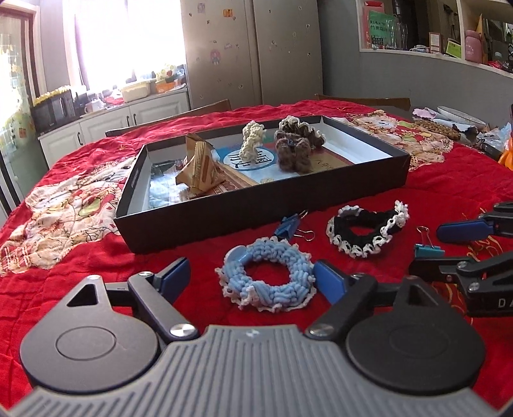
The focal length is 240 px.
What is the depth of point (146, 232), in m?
0.19
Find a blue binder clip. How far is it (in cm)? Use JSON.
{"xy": [423, 251], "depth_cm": 15.6}
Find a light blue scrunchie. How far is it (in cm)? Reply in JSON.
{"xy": [244, 291], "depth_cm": 14.3}
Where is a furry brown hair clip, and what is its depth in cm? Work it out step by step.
Position in the image: (292, 148)
Opposite edges: (276, 151), (311, 151)
Span in the image = 311 - 276 = 35 px
Actual span: about 4.3 cm
Distance = focal length * actual span / span in the image = 240 * 4.3 / 35 = 29.5 cm
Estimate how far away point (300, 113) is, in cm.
57.4
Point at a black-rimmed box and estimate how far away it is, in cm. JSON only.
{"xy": [373, 167], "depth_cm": 22.3}
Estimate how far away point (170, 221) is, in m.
0.19
